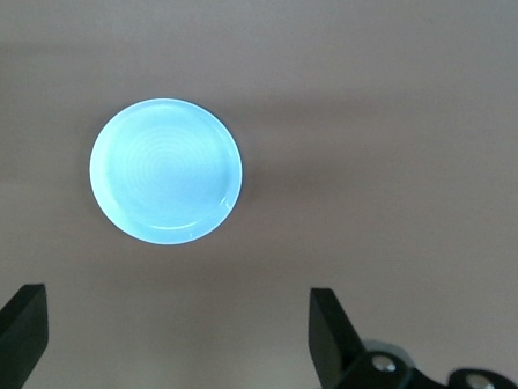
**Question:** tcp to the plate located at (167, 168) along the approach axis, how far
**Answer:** Approximately 396 mm.

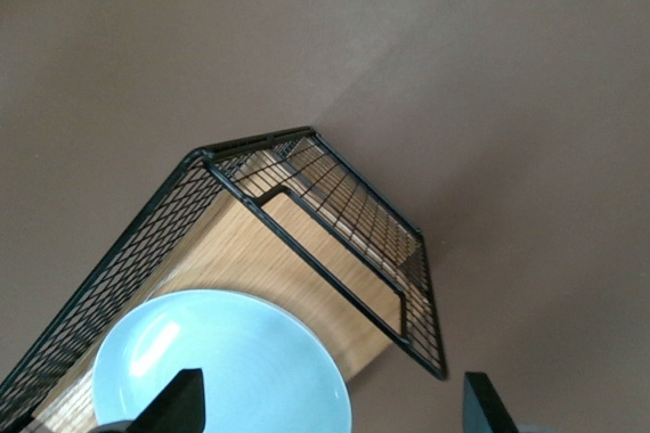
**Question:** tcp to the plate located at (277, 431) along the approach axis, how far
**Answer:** Approximately 147 mm.

